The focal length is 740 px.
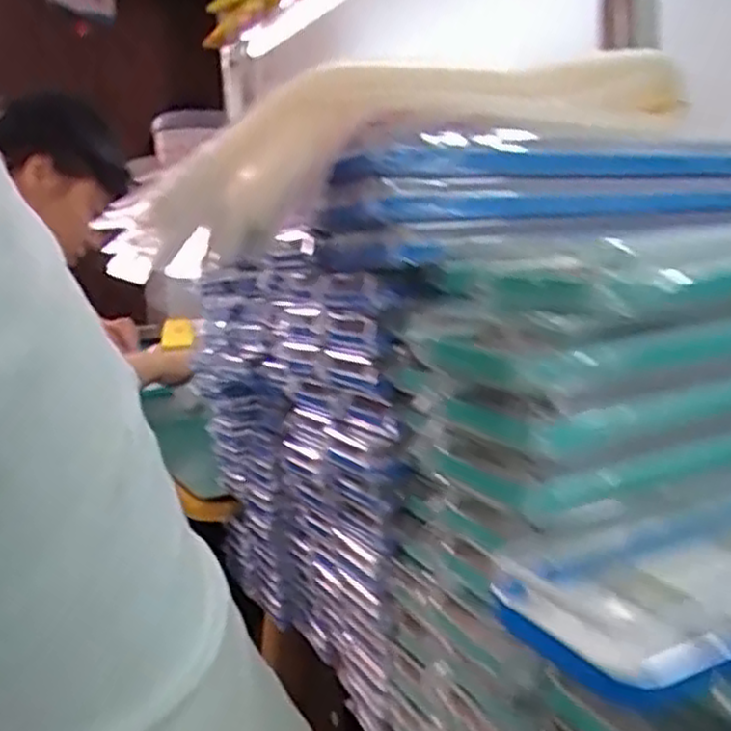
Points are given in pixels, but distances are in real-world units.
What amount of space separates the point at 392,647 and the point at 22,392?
0.842ft

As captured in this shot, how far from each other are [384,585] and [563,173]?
22.3 cm

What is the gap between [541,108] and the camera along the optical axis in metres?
0.375

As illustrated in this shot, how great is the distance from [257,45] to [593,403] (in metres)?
1.828

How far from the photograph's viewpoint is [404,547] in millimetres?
359

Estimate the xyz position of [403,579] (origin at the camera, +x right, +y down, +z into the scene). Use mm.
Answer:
(18, 101, 349)

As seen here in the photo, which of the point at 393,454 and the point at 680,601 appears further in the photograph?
the point at 393,454

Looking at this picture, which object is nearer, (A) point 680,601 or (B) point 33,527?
(B) point 33,527

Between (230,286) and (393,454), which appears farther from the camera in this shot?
(230,286)

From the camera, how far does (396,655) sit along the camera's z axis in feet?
1.175

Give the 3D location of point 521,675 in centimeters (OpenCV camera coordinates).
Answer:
(5.1, 10.1, 24.0)

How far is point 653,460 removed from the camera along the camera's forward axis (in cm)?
24.9

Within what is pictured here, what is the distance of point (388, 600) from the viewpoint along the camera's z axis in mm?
360

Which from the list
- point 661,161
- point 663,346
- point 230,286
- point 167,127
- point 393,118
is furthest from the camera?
point 167,127

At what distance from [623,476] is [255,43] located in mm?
1824

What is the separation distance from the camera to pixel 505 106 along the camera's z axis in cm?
38.7

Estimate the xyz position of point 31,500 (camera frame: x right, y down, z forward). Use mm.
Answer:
(-74, 30, 164)

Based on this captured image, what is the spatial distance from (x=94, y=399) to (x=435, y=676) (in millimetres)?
193

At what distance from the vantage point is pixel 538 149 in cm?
35.5

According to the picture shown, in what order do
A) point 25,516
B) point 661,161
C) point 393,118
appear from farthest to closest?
point 661,161, point 393,118, point 25,516

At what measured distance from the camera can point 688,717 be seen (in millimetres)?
202

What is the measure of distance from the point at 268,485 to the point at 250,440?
49 millimetres

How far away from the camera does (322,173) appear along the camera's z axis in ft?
1.157
